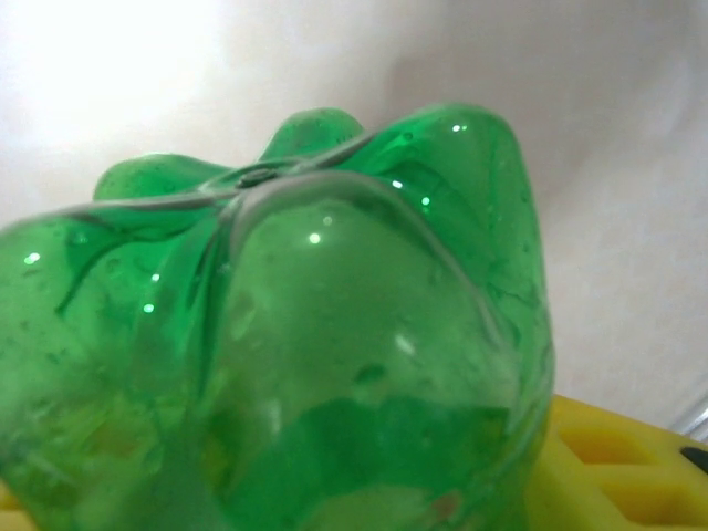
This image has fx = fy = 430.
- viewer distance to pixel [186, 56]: 26.2 centimeters
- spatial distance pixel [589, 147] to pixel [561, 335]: 20.3 centimeters
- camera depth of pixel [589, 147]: 34.4 centimeters
